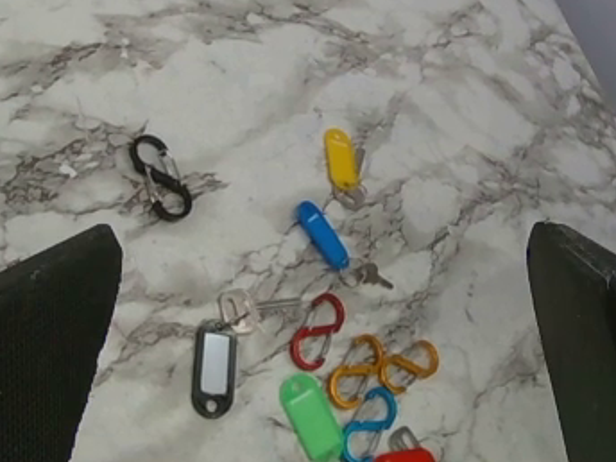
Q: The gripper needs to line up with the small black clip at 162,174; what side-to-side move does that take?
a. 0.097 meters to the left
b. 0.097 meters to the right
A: a. 0.097 meters to the left
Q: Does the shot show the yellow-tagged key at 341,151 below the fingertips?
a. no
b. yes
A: a. no
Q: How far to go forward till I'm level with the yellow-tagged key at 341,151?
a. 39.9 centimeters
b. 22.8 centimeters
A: b. 22.8 centimeters
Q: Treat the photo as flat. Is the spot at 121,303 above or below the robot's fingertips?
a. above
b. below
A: b. below
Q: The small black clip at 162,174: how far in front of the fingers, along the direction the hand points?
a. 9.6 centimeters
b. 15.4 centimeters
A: b. 15.4 centimeters
